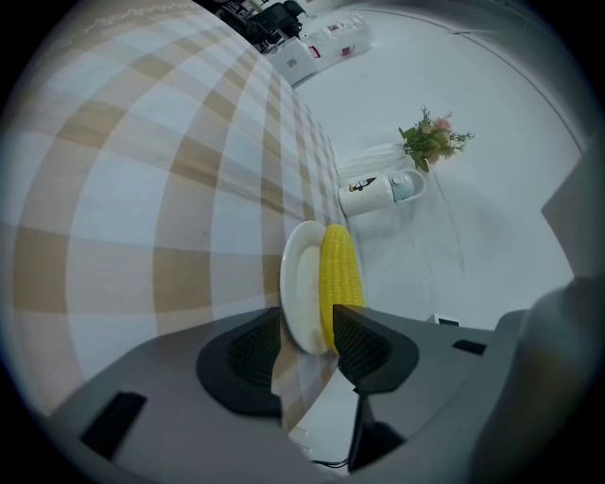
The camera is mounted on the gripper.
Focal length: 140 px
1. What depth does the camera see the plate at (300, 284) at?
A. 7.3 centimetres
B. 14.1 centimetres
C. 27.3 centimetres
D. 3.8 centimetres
B
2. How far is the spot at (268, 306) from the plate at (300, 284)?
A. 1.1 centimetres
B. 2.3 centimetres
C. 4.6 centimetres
C
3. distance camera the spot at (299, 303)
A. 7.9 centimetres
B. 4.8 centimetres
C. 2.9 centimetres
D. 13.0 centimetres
D
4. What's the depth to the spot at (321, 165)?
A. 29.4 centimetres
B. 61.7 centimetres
A
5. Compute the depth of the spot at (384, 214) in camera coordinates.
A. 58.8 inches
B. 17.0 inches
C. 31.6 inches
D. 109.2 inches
B
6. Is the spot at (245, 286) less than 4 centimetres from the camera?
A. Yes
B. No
B
